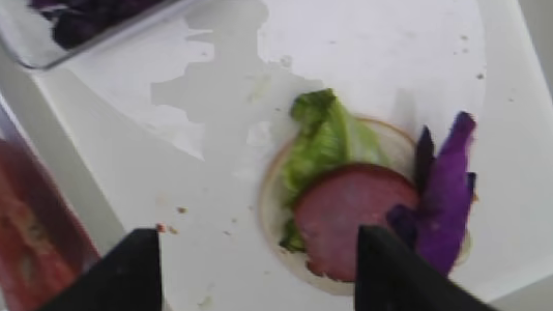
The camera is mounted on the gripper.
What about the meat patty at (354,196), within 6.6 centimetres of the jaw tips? nope
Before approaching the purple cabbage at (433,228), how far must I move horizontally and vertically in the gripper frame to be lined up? right: 7.9 centimetres, down: 4.6 centimetres
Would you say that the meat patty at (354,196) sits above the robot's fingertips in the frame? yep
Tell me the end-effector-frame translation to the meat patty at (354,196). right: 4.5 centimetres, down: 3.6 centimetres, forward: 10.5 centimetres
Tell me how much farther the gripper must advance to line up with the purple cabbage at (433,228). 9.4 centimetres
